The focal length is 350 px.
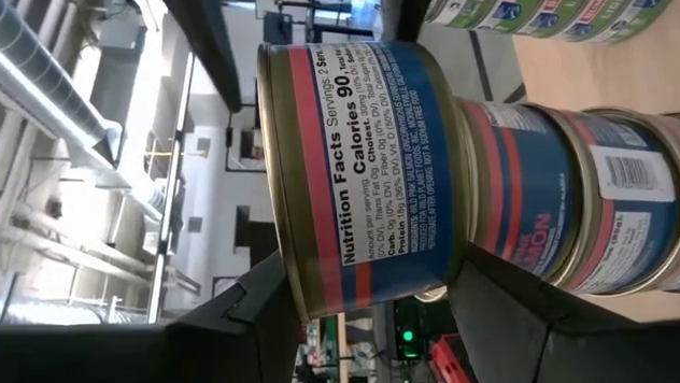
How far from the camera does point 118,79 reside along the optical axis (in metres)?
3.023

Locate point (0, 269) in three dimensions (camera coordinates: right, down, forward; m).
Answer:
(-2.136, 0.491, 2.185)

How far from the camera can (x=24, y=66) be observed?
5.853 feet

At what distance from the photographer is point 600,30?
0.837 ft

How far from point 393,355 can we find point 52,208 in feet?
9.683

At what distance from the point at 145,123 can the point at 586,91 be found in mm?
3646

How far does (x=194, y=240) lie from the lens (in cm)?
398.8

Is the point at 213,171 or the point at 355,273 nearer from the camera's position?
the point at 355,273

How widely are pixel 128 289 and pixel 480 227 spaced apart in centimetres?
429.5

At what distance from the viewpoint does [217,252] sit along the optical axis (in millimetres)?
4009

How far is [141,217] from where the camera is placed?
3810 millimetres

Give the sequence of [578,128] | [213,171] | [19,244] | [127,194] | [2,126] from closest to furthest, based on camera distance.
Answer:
[578,128], [2,126], [19,244], [127,194], [213,171]

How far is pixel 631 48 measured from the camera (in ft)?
0.880

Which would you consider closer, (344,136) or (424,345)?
(344,136)

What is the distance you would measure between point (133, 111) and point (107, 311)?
1.779 metres

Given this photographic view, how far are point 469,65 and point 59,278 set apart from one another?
357.8 centimetres

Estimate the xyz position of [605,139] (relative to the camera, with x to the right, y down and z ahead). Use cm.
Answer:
(9.4, -1.9, 12.2)

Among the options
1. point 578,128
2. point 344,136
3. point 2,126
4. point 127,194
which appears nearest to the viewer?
point 344,136

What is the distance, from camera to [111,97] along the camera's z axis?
2.988 metres

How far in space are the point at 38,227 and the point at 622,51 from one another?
3.253 m

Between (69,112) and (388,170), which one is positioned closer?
(388,170)

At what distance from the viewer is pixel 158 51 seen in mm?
3406

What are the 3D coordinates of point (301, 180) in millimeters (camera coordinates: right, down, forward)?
(-9, -3, 79)
